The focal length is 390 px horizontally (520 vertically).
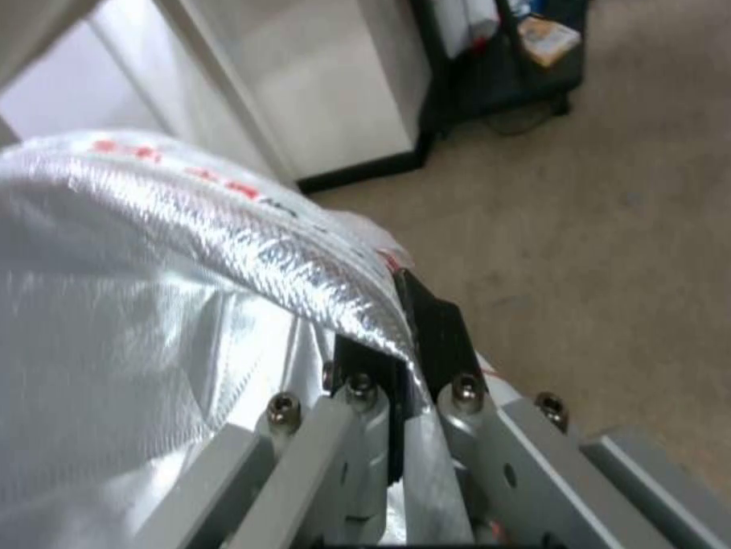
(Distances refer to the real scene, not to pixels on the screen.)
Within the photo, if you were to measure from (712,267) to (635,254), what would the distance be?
100 mm

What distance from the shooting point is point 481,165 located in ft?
3.285

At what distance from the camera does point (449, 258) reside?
0.887 meters

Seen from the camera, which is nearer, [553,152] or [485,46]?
[553,152]

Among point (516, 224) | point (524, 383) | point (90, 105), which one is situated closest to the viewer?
point (524, 383)

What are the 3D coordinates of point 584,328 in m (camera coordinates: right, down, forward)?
(0.364, 0.067, 0.654)

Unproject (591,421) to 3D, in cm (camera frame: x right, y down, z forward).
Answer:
(32.8, 16.0, 57.0)

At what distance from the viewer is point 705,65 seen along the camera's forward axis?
82.6cm

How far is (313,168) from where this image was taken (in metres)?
1.292

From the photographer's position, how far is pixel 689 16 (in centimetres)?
92.3

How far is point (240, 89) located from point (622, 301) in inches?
41.86

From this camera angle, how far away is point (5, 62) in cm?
50.0

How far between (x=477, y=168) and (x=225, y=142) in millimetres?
877

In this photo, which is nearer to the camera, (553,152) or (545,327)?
(545,327)

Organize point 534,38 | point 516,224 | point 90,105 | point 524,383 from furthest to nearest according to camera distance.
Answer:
point 90,105 > point 534,38 > point 516,224 > point 524,383

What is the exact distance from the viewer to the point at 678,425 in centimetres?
51.9

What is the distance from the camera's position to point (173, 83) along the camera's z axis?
1.283 metres

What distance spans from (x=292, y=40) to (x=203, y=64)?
24.4cm

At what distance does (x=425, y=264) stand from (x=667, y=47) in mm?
670

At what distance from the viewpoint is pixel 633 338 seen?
0.608m

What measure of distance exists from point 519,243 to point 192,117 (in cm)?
112.8

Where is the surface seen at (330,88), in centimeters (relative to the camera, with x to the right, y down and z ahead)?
(-9.5, -38.1, 106.6)
